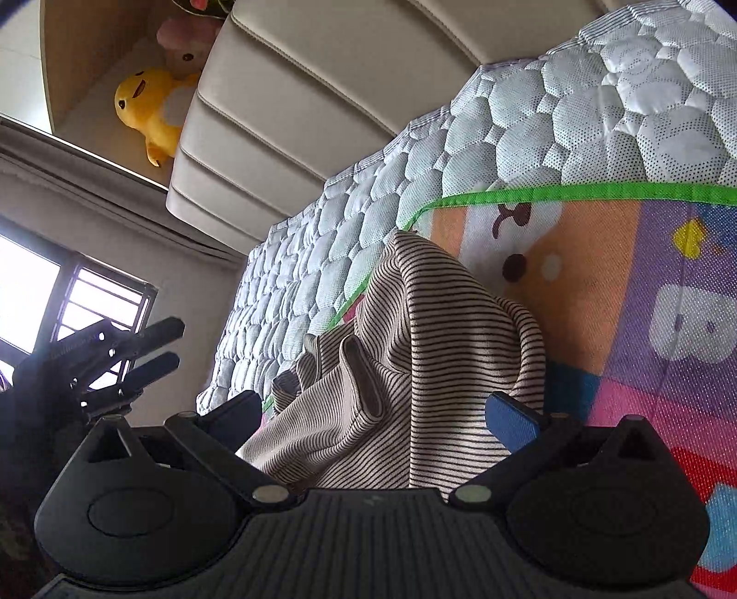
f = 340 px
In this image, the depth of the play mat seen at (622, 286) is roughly 14.3 cm.
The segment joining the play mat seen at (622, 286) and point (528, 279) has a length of 7.3 cm.
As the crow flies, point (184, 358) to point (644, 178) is 183.4 cm.
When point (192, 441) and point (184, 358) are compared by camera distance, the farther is point (184, 358).
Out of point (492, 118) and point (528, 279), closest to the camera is point (528, 279).
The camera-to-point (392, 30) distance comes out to 31.0 cm.
